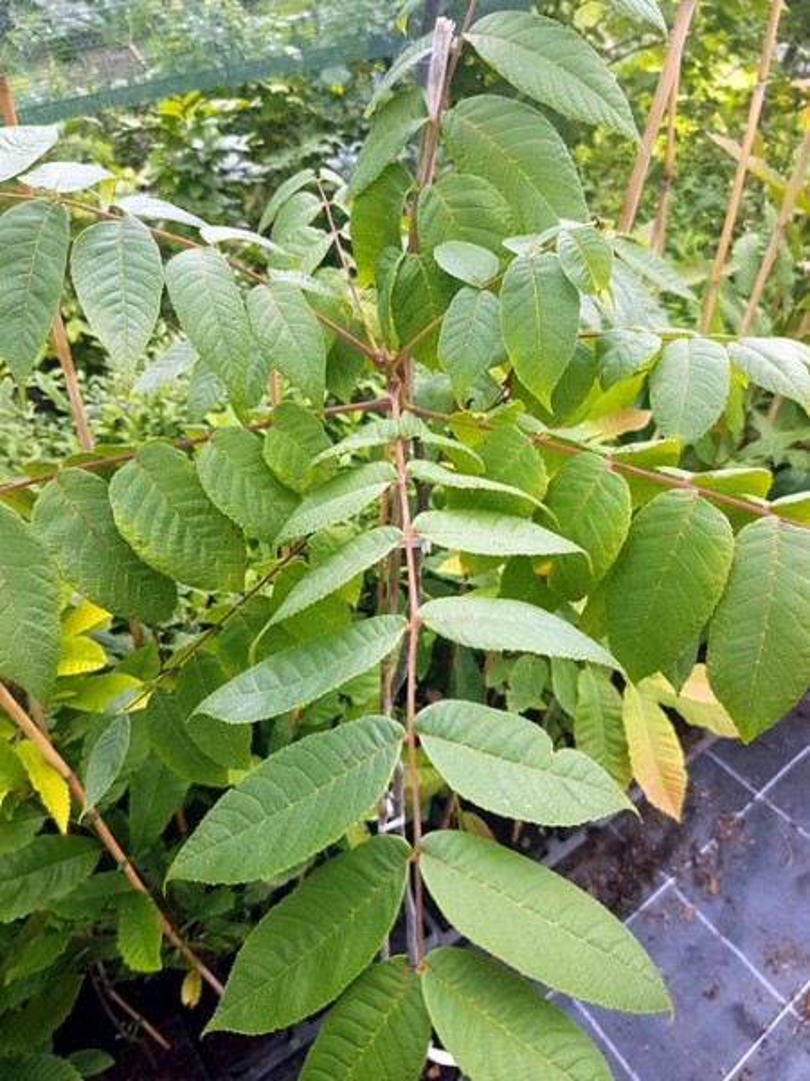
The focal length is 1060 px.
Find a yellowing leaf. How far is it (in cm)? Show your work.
Position in the image: (654, 750)
Opposite edges: (630, 683), (675, 818)
Size in the image = √((675 - 630)² + (818 - 683)²) = 142 px
Actual size ≈ 9.5 cm
Distance = focal length · actual size / size in the image = 1060 · 9.5 / 142 = 70.9 cm
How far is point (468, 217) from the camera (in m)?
0.477
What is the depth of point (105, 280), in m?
0.415
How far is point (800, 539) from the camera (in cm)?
41.3
